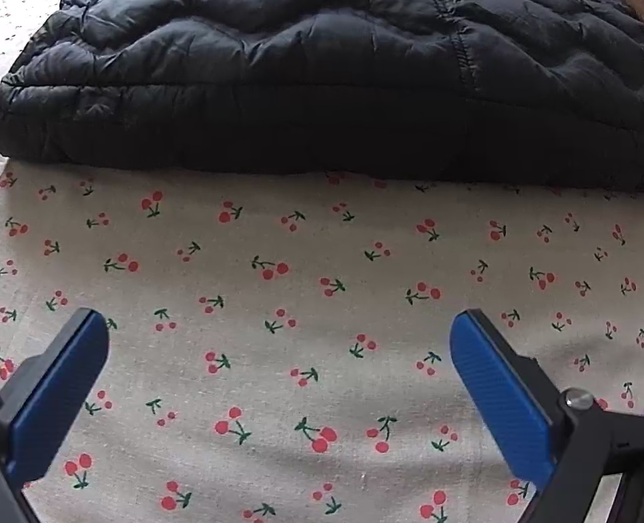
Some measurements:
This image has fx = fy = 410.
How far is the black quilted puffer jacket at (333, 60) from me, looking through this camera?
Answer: Somewhere near 19.6 centimetres.
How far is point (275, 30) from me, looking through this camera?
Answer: Estimated at 20.2 centimetres.
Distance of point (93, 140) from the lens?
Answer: 20.2 centimetres or so.
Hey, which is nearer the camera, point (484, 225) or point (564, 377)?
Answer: It looks like point (564, 377) is nearer.
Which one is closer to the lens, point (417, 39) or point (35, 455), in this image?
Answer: I'd say point (35, 455).
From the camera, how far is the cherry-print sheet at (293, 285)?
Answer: The camera is 20.3 centimetres from the cherry-print sheet at (293, 285).
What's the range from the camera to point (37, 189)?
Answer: 21.0 centimetres, roughly.
